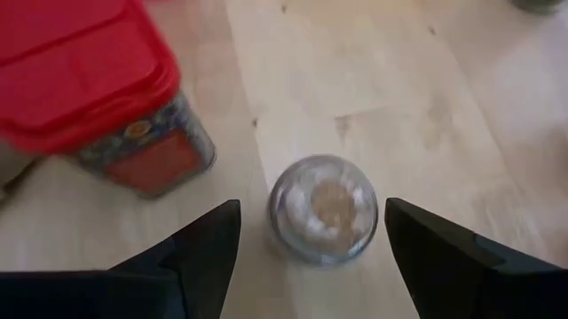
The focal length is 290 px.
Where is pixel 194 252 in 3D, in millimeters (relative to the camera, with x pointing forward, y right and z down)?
(66, -21, 21)

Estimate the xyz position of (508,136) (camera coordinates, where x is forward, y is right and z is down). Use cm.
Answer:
(17.6, 13.7, -1.5)

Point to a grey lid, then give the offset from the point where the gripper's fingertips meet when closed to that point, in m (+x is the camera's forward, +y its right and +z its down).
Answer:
[324, 208], offset (-0.015, 0.002, -0.003)

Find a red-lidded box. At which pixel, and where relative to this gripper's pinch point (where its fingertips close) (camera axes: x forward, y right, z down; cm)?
[98, 89], offset (-3.5, -6.0, -3.7)

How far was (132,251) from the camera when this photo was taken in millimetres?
138

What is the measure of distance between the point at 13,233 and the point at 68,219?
0.94 inches

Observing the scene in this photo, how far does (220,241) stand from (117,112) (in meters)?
0.045

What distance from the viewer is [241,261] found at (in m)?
0.141

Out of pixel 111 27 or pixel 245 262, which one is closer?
pixel 111 27

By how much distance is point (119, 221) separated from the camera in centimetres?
14.1

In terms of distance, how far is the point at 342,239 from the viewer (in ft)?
0.300

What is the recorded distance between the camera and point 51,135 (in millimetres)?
73

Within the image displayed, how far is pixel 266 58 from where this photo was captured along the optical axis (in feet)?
0.583

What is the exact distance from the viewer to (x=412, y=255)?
86 mm

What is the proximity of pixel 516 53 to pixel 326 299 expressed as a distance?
207 millimetres

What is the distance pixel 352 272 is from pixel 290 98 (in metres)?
0.101

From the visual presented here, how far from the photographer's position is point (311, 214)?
0.093m

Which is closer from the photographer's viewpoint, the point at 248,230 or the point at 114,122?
the point at 114,122
